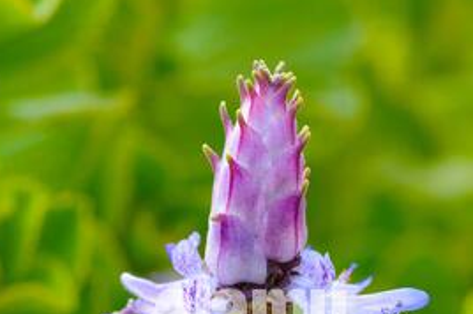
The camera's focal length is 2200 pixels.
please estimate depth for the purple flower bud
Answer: Around 24.2 cm.
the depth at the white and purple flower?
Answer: Around 24.3 cm.
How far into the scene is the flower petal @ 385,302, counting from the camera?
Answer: Around 24.9 cm.
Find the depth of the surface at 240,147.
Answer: Around 24.1 cm.
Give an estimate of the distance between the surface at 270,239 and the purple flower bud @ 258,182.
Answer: Around 0.6 cm.
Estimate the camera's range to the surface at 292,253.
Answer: Around 24.6 cm.
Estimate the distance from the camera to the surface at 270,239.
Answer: Around 24.3 cm.
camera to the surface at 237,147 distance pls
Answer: Around 24.2 cm.
